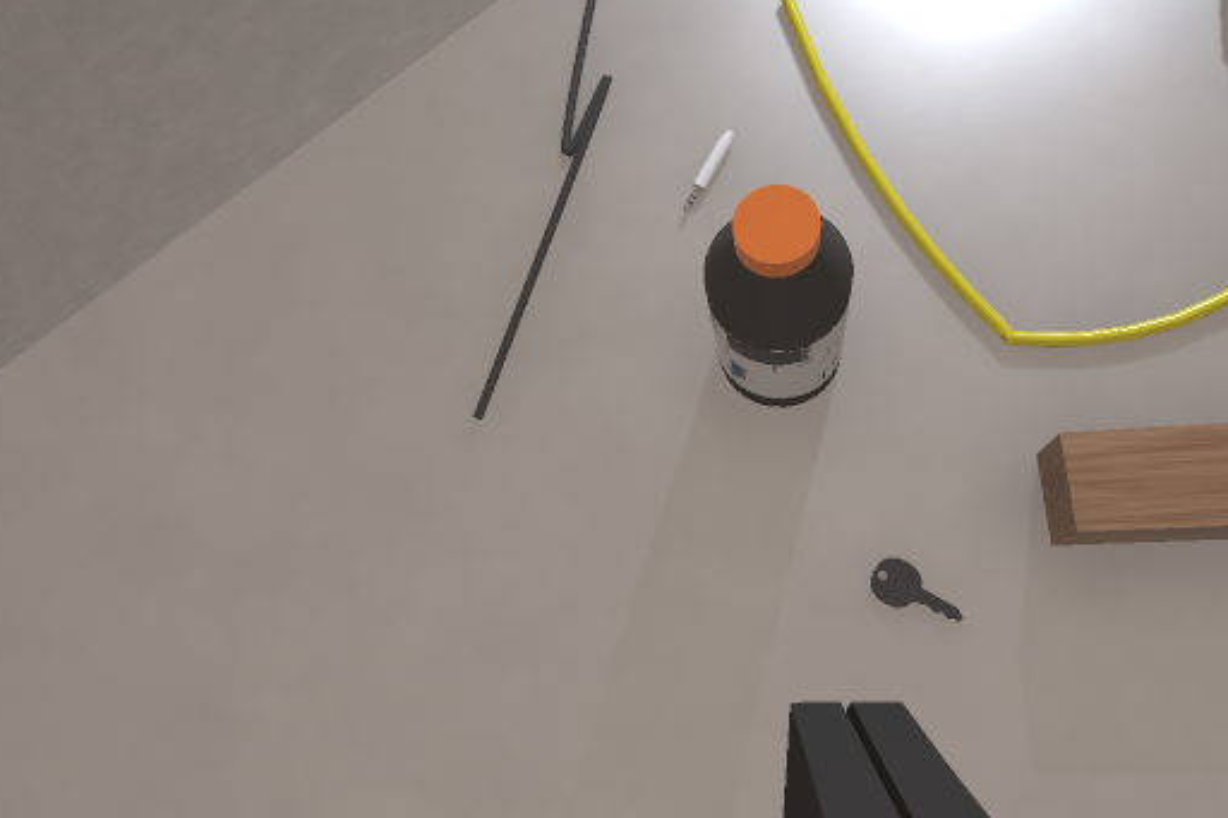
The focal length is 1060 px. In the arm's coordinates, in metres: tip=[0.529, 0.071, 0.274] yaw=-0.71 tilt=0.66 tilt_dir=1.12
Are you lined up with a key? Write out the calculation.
Key: at (907, 588)
Spot straight below the gripper: (799, 706)
Error right in the image ≈ 0.049 m
Error up in the image ≈ 0.047 m
Image right, in the arm's axes = (cos(yaw), sin(yaw)) = (cos(-0.71), sin(-0.71)) = (0.758, -0.652)
Image up, in the arm's axes = (-sin(yaw), cos(yaw)) = (0.652, 0.758)
Move = error right * image right + error up * image up = 0.049 * (0.758, -0.652) + 0.047 * (0.652, 0.758) = (0.068, 0.004) m
New position = tip + move = (0.529, 0.071) + (0.068, 0.004) = (0.597, 0.075) m
Distance to move = sqrt(0.068^2 + 0.004^2) = 0.068 m
Lined up (within 0.02 m)? 0.068 >= 0.02, so no
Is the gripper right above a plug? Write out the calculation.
Plug: at (711, 169)
Spot straight below the gripper: (799, 706)
Error right in the image ≈ -0.021 m
Error up in the image ≈ 0.255 m
Image right, in the arm's axes = (cos(yaw), sin(yaw)) = (cos(-0.71), sin(-0.71)) = (0.758, -0.652)
Image up, in the arm's axes = (-sin(yaw), cos(yaw)) = (0.652, 0.758)
Move = error right * image right + error up * image up = -0.021 * (0.758, -0.652) + 0.255 * (0.652, 0.758) = (0.150, 0.207) m
New position = tip + move = (0.529, 0.071) + (0.150, 0.207) = (0.679, 0.278) m
Distance to move = sqrt(0.150^2 + 0.207^2) = 0.256 m
Lined up (within 0.02 m)? 0.256 >= 0.02, so no
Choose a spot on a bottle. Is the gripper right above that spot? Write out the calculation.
Bottle: at (778, 296)
Spot straight below the gripper: (799, 706)
Error right in the image ≈ 0.003 m
Error up in the image ≈ 0.142 m
Image right, in the arm's axes = (cos(yaw), sin(yaw)) = (cos(-0.71), sin(-0.71)) = (0.758, -0.652)
Image up, in the arm's axes = (-sin(yaw), cos(yaw)) = (0.652, 0.758)
Move = error right * image right + error up * image up = 0.003 * (0.758, -0.652) + 0.142 * (0.652, 0.758) = (0.095, 0.106) m
New position = tip + move = (0.529, 0.071) + (0.095, 0.106) = (0.624, 0.177) m
Distance to move = sqrt(0.095^2 + 0.106^2) = 0.142 m
Lined up (within 0.02 m)? 0.142 >= 0.02, so no
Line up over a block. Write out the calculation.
Block: at (1176, 483)
Spot straight below the gripper: (799, 706)
Error right in the image ≈ 0.147 m
Error up in the image ≈ 0.080 m
Image right, in the arm's axes = (cos(yaw), sin(yaw)) = (cos(-0.71), sin(-0.71)) = (0.758, -0.652)
Image up, in the arm's axes = (-sin(yaw), cos(yaw)) = (0.652, 0.758)
Move = error right * image right + error up * image up = 0.147 * (0.758, -0.652) + 0.080 * (0.652, 0.758) = (0.164, -0.035) m
New position = tip + move = (0.529, 0.071) + (0.164, -0.035) = (0.693, 0.036) m
Distance to move = sqrt(0.164^2 + (-0.035)^2) = 0.168 m
Lined up before the move (within 0.02 m)? 0.168 >= 0.02, so no
